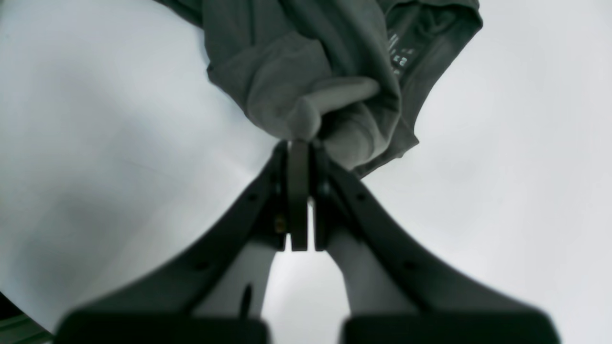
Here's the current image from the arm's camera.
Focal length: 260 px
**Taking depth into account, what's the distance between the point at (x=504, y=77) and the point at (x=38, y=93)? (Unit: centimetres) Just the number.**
47.8

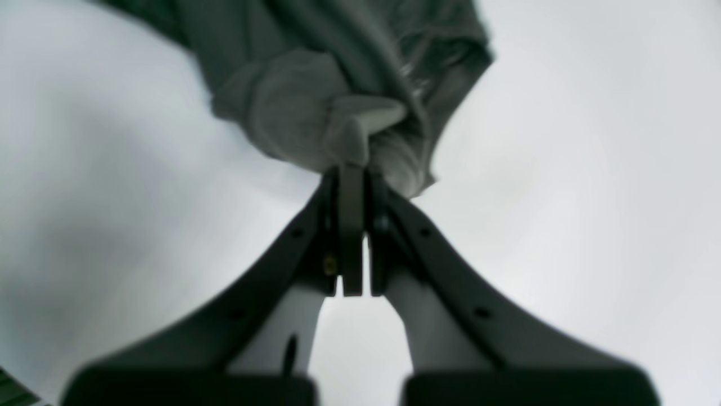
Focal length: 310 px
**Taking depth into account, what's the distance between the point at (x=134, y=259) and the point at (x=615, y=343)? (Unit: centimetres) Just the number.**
43.1

